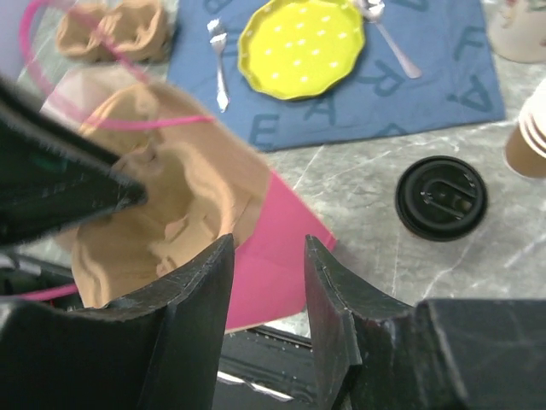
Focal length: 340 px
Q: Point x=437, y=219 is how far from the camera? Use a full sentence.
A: The scene depth at point x=437, y=219 is 32.7 cm.
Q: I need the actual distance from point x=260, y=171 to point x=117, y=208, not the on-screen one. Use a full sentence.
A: The straight-line distance between point x=260, y=171 and point x=117, y=208 is 9.0 cm.
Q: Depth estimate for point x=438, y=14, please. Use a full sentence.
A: The camera sees point x=438, y=14 at a depth of 48.1 cm.
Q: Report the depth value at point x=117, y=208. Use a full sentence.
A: Point x=117, y=208 is at a depth of 20.2 cm.
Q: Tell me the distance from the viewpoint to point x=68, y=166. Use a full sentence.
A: The camera sees point x=68, y=166 at a depth of 17.9 cm.
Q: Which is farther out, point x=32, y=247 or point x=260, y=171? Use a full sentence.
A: Checking point x=32, y=247 against point x=260, y=171, the farther from the camera turns out to be point x=32, y=247.
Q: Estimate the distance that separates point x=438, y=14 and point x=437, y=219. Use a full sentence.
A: Measured point to point, point x=438, y=14 and point x=437, y=219 are 33.8 cm apart.
